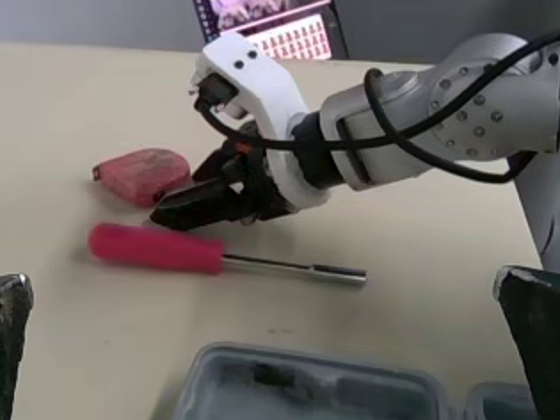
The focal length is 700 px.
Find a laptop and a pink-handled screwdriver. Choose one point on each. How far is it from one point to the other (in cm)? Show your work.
Laptop: pixel (276, 2), depth ≈ 104.2 cm
Pink-handled screwdriver: pixel (130, 244), depth ≈ 43.4 cm
Difference across the image ≈ 37.7 cm
Depth difference = 104.2 − 43.4 = 60.8 cm
Total distance = √(difference across the image² + depth difference²) = √(37.7² + 60.8²) = 71.5 cm
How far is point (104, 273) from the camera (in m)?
0.43
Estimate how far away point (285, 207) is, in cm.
42.7
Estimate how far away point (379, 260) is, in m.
0.42
